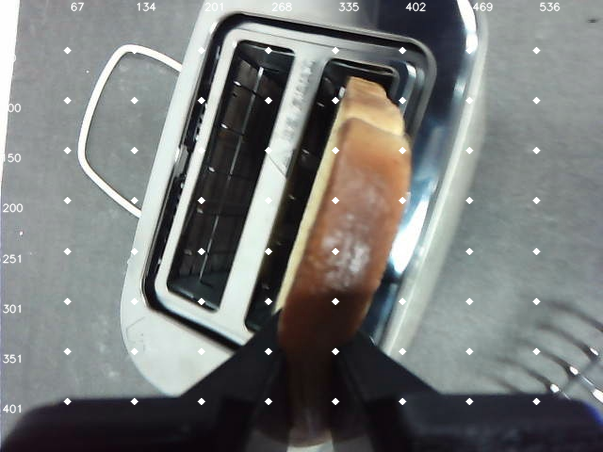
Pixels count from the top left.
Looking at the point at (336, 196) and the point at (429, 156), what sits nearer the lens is the point at (336, 196).
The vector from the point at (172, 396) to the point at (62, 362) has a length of 0.551 m.
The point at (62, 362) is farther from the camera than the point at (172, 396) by 0.454 m.
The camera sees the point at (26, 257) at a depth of 0.561 m.
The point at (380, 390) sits 0.087 m from the camera.
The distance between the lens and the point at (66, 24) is 0.541 m.
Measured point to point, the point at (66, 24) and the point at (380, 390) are 0.626 m apart.
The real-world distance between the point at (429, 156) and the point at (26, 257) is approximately 0.566 m.
